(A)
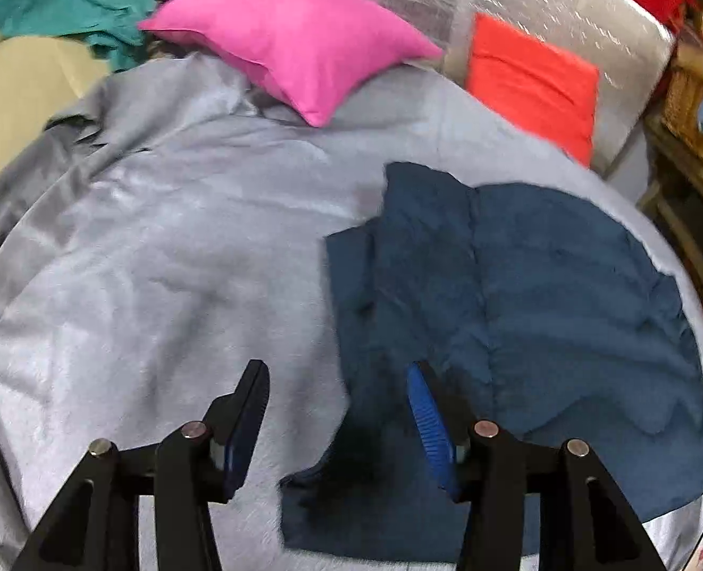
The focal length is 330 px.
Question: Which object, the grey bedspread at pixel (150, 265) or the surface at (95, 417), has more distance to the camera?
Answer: grey bedspread at pixel (150, 265)

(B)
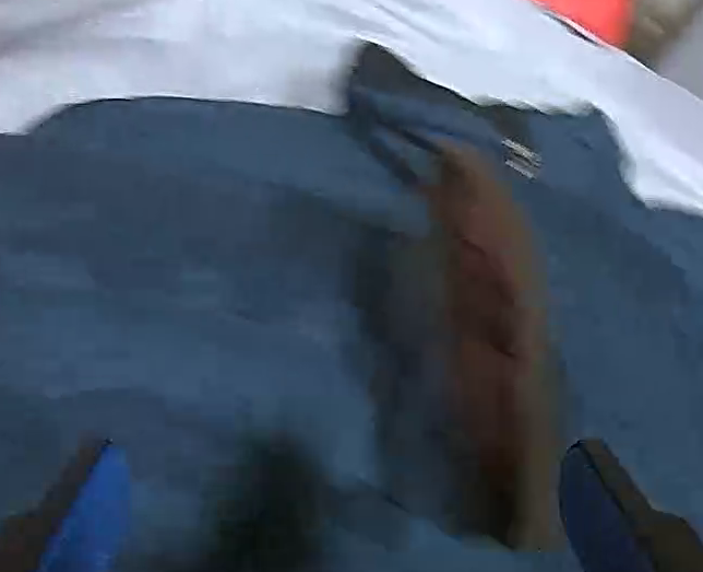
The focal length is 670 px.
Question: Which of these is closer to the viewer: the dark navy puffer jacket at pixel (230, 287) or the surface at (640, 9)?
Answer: dark navy puffer jacket at pixel (230, 287)

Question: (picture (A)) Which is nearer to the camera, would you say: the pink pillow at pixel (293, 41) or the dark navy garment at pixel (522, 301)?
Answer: dark navy garment

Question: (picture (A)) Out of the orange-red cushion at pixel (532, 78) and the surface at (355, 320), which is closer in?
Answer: surface at (355, 320)

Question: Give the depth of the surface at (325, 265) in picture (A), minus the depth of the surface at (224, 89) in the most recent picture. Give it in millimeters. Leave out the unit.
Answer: -119

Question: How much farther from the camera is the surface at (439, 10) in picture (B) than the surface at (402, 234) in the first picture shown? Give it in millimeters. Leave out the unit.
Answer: 293

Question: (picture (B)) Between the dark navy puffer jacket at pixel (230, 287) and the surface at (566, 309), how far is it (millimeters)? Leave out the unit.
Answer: 169

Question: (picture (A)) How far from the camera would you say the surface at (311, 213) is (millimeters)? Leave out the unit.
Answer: 286

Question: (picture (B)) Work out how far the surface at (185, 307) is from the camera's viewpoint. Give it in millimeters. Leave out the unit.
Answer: 196

